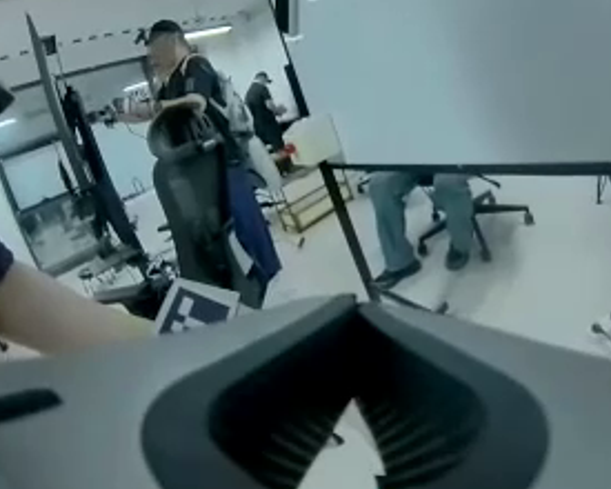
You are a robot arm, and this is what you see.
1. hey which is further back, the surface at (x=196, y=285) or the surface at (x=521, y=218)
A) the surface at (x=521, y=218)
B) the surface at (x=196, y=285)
A
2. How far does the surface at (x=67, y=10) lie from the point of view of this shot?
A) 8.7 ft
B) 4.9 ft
A
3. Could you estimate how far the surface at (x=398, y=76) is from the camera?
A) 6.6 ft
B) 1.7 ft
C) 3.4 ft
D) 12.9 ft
B
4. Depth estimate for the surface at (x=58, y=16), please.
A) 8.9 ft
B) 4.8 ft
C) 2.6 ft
A
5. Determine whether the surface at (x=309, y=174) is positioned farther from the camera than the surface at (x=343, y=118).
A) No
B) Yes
B
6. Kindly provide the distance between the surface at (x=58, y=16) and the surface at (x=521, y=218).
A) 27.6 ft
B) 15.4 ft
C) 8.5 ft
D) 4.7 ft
B
